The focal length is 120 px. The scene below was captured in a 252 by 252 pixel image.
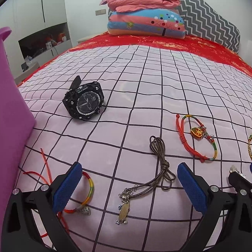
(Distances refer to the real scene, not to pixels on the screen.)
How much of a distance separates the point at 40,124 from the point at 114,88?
0.16 metres

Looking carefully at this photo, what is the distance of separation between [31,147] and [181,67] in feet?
1.37

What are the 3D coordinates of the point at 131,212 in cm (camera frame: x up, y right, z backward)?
(-8.7, 0.5, -9.6)

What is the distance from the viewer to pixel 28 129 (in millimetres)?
156

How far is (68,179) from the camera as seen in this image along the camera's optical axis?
81 millimetres

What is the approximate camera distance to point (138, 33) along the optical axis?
0.71 meters

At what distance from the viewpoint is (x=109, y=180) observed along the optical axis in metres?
0.12

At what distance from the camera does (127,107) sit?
0.19m

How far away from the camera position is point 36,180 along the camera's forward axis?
4.36 inches

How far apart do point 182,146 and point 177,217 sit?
8.8 cm

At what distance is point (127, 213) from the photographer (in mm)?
96

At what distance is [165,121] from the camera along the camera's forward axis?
0.543 feet

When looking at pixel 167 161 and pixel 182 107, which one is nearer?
pixel 167 161

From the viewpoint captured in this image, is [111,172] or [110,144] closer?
[111,172]

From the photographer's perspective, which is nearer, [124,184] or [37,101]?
[124,184]

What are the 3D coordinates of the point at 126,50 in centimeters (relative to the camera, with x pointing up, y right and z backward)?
(29.4, -0.2, -39.9)

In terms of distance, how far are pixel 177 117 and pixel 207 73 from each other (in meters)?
0.28

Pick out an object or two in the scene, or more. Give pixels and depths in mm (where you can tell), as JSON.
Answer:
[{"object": "brown cord necklace", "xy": [164, 165]}, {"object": "black watch", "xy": [84, 101], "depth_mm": 164}, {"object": "checked bed sheet", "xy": [149, 77], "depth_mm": 248}]
